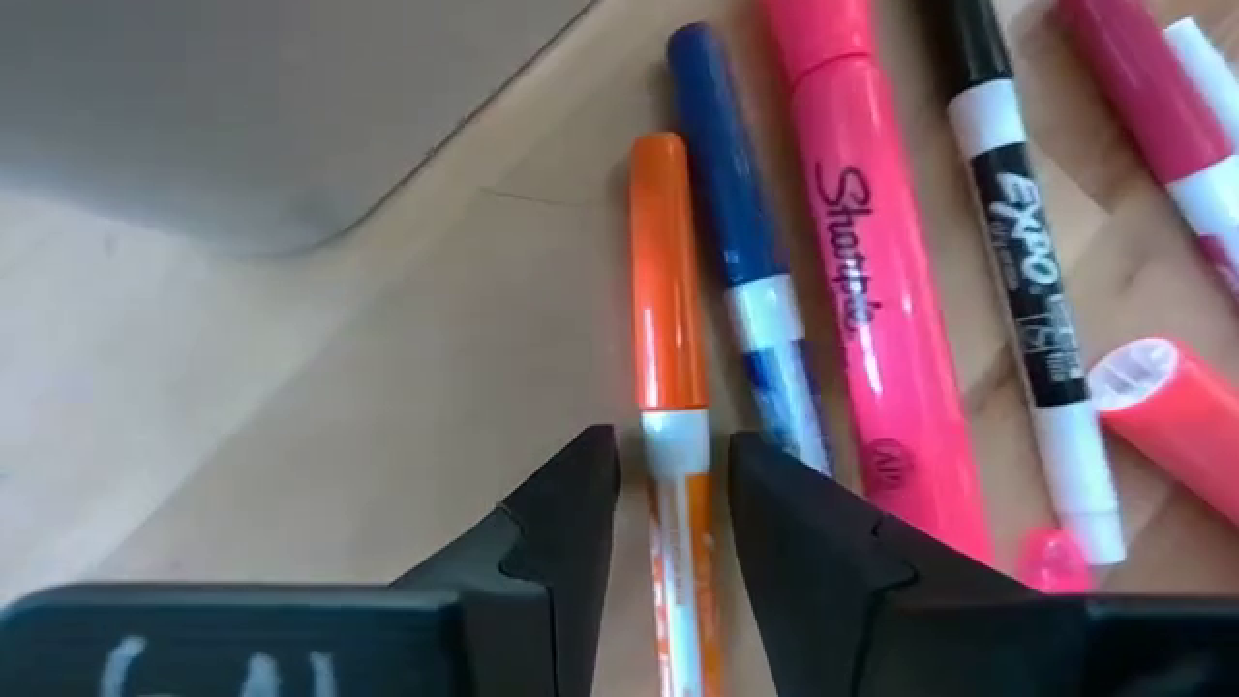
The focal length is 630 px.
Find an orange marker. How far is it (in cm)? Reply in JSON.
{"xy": [664, 254], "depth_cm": 10.2}
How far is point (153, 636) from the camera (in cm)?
3.4
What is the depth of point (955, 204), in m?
0.119
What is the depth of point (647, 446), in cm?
10.3
